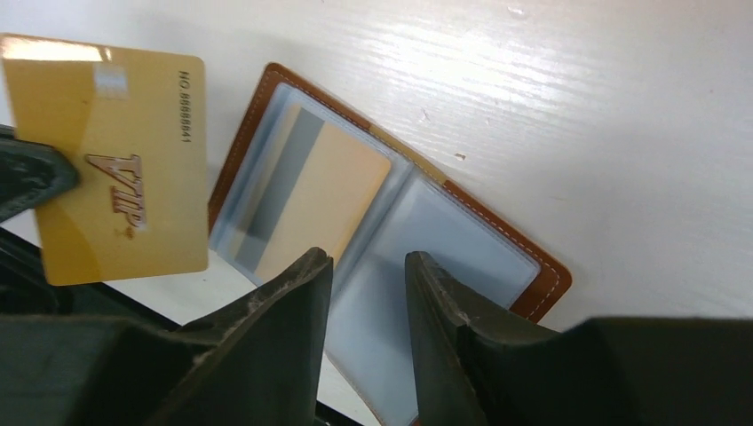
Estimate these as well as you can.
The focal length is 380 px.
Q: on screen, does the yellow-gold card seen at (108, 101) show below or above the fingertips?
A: above
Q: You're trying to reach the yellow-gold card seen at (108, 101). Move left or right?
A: left
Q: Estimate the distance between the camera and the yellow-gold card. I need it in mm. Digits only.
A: 125
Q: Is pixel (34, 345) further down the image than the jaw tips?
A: yes
